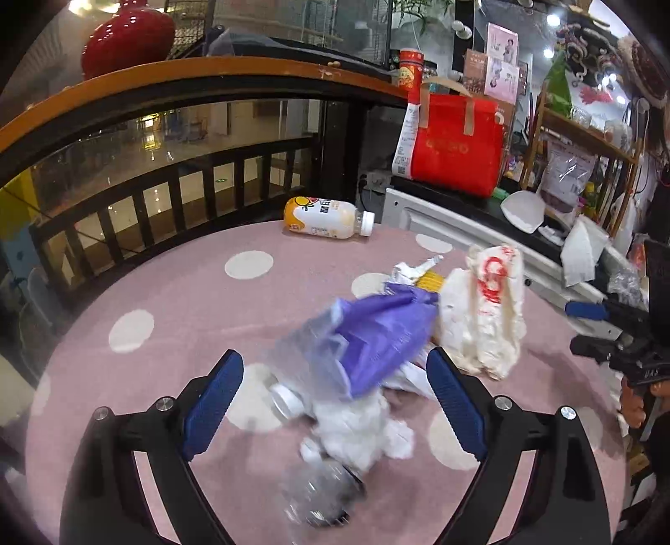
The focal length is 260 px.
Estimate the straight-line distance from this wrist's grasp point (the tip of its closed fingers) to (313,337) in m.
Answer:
0.013

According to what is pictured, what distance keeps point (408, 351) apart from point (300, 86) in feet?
1.407

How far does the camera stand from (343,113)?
96.2 cm

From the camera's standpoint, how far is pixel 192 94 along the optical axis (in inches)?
9.28

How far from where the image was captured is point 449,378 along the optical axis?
86mm

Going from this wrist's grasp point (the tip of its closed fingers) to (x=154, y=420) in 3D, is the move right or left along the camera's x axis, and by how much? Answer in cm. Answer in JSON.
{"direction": "left", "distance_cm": 5.6}

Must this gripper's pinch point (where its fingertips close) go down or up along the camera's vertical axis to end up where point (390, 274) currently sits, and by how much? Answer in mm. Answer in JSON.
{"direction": "up", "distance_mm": 45}

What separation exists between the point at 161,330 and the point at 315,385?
8.45 inches

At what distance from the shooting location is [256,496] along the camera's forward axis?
0.440 ft

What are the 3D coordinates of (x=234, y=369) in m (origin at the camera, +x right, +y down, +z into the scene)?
(-0.044, 0.038, 0.100)

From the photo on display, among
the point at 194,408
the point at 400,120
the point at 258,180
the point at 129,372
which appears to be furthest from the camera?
the point at 258,180

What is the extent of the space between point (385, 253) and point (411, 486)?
0.333m

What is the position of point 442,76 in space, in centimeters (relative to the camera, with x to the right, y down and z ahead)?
(37.6, -72.0, 63.3)

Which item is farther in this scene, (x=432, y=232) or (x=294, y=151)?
(x=294, y=151)

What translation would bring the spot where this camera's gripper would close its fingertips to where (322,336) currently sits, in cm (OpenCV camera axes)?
(-0.7, -0.6, 0.3)

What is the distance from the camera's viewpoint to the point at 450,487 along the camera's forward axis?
14.3 centimetres

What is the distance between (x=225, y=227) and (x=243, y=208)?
0.371ft

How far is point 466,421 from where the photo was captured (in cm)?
6.8

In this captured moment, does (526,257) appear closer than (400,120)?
Yes

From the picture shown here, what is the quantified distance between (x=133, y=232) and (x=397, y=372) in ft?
3.175

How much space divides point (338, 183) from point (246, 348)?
1.076 metres

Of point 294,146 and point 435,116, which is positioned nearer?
point 435,116

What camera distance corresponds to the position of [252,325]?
27.1 centimetres

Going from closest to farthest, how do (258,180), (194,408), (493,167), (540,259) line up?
(194,408) → (540,259) → (493,167) → (258,180)

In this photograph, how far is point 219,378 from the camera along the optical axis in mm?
86

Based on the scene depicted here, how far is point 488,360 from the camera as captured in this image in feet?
0.698

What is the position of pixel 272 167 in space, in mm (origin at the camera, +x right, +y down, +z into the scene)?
(-294, -530, 1090)
